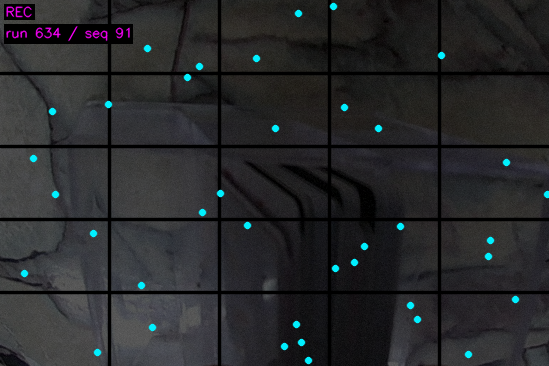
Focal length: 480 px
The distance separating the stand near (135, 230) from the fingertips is 8.4 centimeters.
